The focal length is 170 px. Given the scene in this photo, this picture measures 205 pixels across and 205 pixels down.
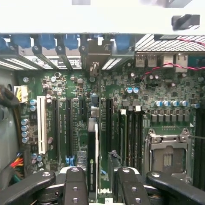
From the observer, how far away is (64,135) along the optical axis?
0.257 m

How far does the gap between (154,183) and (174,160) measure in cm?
20.6

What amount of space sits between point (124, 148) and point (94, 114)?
0.095 m

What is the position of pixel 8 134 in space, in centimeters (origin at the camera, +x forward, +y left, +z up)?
(22.3, 13.1, -4.4)

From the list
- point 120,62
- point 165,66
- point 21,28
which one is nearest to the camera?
point 21,28

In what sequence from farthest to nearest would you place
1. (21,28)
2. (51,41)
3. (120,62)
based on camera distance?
(120,62) > (51,41) > (21,28)

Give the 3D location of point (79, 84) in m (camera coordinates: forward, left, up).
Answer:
(0.256, 0.036, 0.028)

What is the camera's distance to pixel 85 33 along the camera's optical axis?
0.107 metres

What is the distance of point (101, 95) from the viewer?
26.0cm

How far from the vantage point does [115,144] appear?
26.5cm

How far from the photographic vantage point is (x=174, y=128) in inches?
10.84

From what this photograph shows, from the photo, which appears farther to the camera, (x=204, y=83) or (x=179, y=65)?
(x=204, y=83)

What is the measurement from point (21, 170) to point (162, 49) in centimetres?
25.3

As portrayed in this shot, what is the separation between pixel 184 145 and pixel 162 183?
0.676 ft

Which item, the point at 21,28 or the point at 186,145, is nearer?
the point at 21,28

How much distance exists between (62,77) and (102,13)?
0.159m

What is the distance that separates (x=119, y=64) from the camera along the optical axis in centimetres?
20.7

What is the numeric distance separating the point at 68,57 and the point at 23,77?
0.120 metres

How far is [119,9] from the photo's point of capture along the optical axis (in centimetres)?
10.7

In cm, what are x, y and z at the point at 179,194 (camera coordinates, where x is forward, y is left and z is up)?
(8.7, -3.9, -4.7)

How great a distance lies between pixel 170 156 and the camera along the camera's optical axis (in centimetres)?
27.6

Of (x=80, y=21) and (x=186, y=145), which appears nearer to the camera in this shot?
(x=80, y=21)

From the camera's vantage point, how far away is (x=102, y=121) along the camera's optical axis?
263mm
